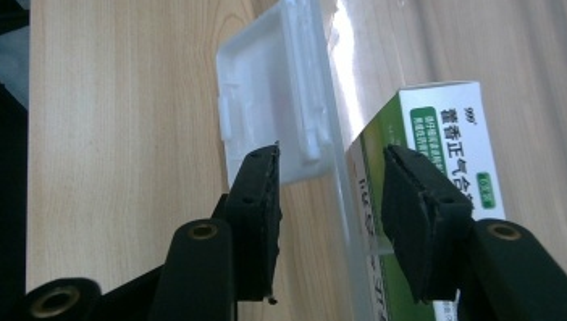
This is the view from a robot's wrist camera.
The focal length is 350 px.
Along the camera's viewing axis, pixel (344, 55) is 22 cm out.
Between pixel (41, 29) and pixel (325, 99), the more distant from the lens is pixel (41, 29).
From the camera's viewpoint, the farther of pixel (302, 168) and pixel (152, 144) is pixel (152, 144).
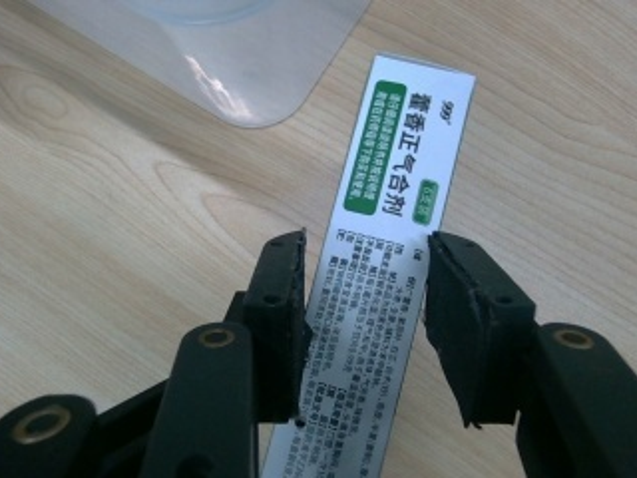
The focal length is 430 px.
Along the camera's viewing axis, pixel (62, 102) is 21 cm out.
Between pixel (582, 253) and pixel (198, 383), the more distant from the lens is pixel (582, 253).
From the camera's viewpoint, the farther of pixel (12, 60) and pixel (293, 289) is pixel (12, 60).
